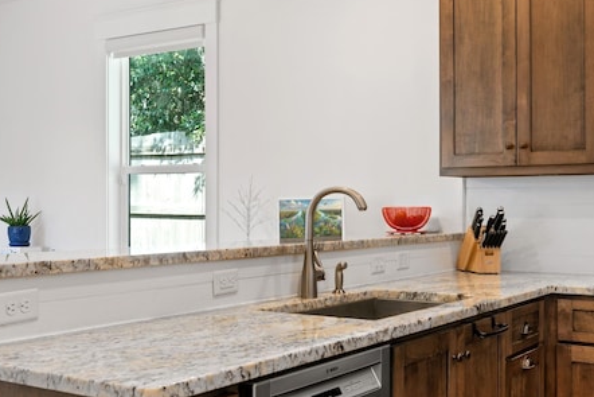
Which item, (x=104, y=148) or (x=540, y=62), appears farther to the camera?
(x=104, y=148)

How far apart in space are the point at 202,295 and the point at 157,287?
0.18 meters

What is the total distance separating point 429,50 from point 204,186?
1.72 meters

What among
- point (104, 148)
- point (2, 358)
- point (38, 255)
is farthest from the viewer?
point (104, 148)

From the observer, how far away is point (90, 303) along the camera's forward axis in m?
2.01

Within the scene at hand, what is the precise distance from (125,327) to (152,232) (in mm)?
3340

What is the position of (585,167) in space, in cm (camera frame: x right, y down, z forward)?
(124, -13, 335)

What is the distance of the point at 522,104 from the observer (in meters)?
3.47

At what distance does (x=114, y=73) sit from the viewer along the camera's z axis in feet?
17.8

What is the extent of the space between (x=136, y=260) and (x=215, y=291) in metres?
0.36

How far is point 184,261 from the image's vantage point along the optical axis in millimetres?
2255

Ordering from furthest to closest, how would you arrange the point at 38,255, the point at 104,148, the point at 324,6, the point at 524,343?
the point at 104,148 > the point at 324,6 > the point at 524,343 > the point at 38,255

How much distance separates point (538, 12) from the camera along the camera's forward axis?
3.45 meters

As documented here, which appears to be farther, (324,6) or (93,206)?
(93,206)

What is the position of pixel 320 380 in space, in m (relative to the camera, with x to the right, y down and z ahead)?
(0.05, 0.42, 1.80)

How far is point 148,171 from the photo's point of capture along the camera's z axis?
17.5ft

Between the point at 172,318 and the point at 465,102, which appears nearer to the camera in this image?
the point at 172,318

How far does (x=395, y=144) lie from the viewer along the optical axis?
4196mm

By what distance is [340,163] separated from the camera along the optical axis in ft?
14.4

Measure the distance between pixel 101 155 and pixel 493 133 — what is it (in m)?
2.91

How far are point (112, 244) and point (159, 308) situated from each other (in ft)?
11.0

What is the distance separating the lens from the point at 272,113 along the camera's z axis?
4649 millimetres

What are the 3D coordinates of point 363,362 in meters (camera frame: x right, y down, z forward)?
(0.17, 0.41, 1.96)
